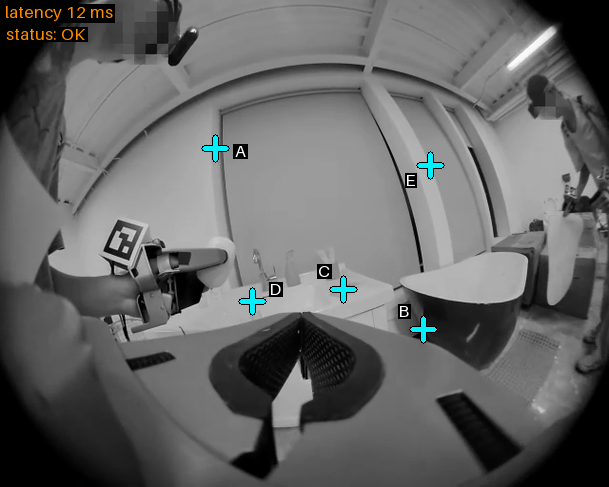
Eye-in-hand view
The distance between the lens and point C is 0.60 metres.
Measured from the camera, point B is 0.63 metres away.
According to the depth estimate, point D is 0.75 metres from the camera.
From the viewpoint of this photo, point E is 1.08 metres away.
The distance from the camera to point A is 1.05 metres.
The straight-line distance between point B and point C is 0.62 metres.
